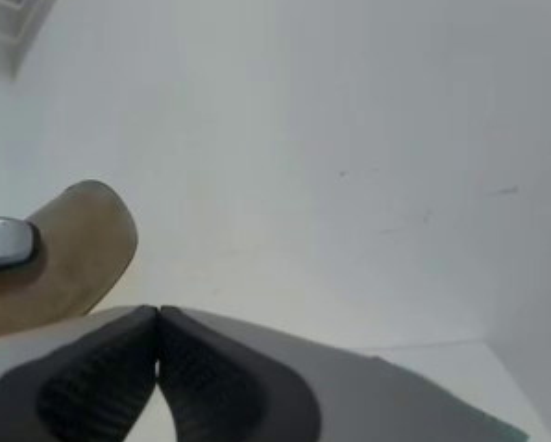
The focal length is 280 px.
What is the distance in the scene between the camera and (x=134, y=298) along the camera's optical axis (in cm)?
62.8

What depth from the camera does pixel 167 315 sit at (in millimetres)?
100

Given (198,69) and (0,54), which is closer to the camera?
(198,69)

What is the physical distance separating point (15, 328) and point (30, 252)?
5.4cm

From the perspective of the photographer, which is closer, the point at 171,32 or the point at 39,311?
the point at 39,311

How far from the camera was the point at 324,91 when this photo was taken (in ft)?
1.630

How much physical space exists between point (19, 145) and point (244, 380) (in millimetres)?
1102

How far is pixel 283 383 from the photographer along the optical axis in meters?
0.072

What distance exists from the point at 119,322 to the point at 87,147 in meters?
0.717

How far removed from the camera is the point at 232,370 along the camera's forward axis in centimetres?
7.8

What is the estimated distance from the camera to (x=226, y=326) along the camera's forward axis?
0.326ft

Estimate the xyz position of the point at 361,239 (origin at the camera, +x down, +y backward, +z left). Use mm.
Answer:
(33, -521, -149)

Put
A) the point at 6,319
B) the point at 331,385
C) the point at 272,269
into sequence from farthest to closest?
the point at 272,269 → the point at 6,319 → the point at 331,385

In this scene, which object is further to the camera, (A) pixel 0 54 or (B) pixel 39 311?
(A) pixel 0 54

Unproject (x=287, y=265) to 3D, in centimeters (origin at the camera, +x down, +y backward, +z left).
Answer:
(8.2, -55.0, -2.3)

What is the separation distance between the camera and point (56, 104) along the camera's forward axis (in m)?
0.617

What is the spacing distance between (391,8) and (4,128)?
1.225 metres

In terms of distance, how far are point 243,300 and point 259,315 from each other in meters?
0.043

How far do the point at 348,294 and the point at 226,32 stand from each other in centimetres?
56.4

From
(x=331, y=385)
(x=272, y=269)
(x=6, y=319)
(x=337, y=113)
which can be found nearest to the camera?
(x=331, y=385)

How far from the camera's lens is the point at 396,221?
50.8 centimetres

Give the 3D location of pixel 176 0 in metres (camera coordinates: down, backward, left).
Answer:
(-0.521, -0.509, 0.193)

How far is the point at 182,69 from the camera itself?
53.3 centimetres
